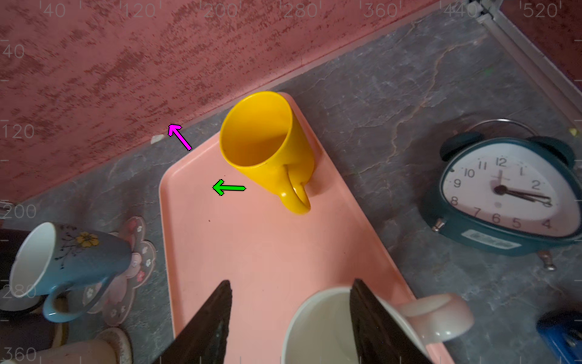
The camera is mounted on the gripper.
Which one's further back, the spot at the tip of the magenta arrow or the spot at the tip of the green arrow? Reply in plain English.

The spot at the tip of the magenta arrow is further away.

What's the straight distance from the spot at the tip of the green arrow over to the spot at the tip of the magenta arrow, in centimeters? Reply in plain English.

Around 20cm.

